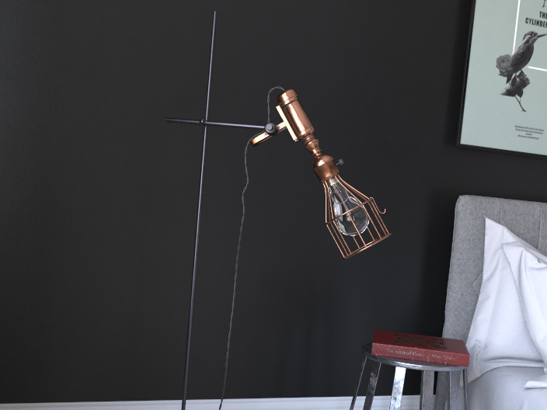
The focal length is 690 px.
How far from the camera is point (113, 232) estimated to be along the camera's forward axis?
8.99ft

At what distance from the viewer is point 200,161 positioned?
2846 millimetres

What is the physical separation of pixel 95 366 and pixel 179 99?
112 centimetres

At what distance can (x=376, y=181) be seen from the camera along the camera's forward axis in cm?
311

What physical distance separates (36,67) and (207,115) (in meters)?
0.79

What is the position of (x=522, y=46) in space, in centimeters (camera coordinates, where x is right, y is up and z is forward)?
(117, 74, 328)

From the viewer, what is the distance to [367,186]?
3099 mm

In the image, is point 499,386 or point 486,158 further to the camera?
point 486,158

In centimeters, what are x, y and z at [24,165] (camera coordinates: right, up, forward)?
(-93, 15, 263)

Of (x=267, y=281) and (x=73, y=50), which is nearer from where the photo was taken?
(x=73, y=50)

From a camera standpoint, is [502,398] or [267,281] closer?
[502,398]

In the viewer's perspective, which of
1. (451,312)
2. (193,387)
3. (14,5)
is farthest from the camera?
(451,312)

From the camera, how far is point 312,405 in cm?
304

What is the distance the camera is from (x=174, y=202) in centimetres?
282

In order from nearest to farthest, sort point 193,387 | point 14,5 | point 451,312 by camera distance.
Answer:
point 14,5
point 193,387
point 451,312

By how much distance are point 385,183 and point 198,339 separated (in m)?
1.09

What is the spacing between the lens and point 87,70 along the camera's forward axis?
2690mm

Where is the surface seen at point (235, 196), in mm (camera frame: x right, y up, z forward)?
(-157, 33, 2900)

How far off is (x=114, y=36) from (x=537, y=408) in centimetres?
215

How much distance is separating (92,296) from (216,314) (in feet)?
1.68

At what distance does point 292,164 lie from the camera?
2.98m

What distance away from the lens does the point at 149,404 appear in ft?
9.22

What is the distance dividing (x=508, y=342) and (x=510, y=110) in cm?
111
